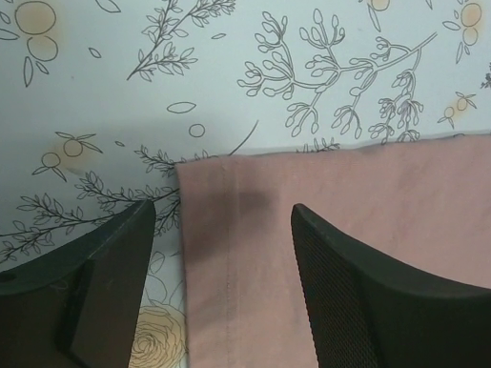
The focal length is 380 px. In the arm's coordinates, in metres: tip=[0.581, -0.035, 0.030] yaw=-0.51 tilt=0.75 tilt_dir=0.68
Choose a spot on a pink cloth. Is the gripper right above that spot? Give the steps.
Pink cloth: pixel (445, 205)
Going straight down, the gripper lands at: (212, 203)
Error right in the picture ≈ 0.133 m
Error up in the picture ≈ -0.014 m
Picture right, in the arm's axes = (cos(yaw), sin(yaw)) = (cos(-0.51), sin(-0.51)) = (0.873, -0.488)
Picture up, in the arm's axes = (-sin(yaw), cos(yaw)) = (0.488, 0.873)
Move = error right · picture right + error up · picture up = 0.133 · (0.873, -0.488) + (-0.014) · (0.488, 0.873) = (0.109, -0.077) m
Target = tip + move = (0.581, -0.035) + (0.109, -0.077) = (0.690, -0.112) m
Length of the move = √(0.109² + (-0.077)²) = 0.133 m
Lined up (within 0.02 m)? 0.133 ≥ 0.02, so no
